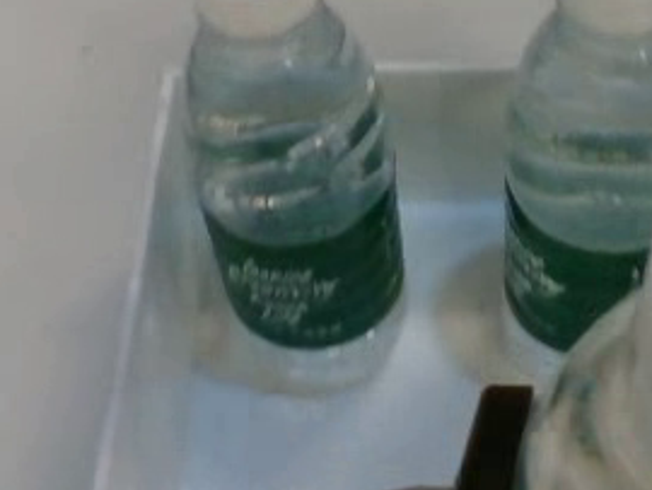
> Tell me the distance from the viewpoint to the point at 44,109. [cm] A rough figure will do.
About 60 cm from the camera.
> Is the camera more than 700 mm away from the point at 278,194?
no
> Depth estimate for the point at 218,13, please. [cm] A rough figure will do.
Its depth is about 37 cm.
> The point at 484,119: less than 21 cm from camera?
no
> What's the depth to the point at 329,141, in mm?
I'd estimate 403 mm.
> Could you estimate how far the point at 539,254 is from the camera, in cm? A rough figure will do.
The camera is 43 cm from the point at 539,254.
